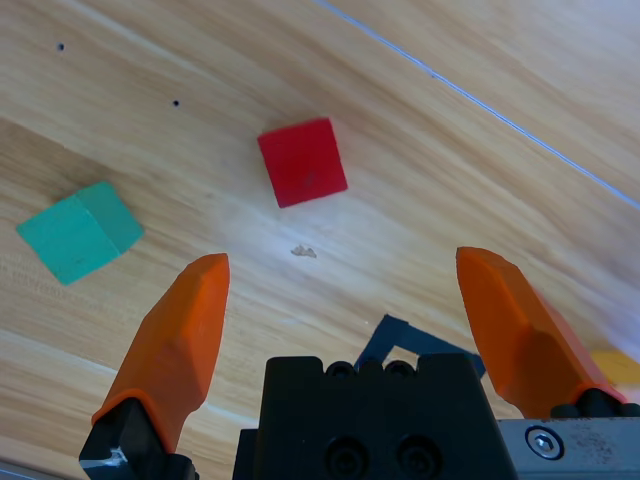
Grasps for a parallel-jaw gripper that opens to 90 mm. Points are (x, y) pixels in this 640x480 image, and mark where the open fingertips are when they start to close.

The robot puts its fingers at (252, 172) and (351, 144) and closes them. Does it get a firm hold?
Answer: Yes

